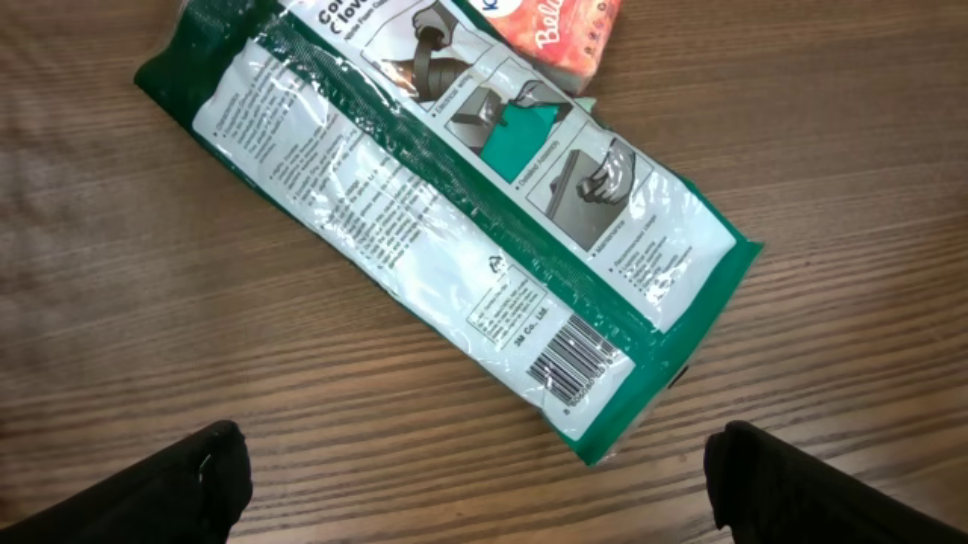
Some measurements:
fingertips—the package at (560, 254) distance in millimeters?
141
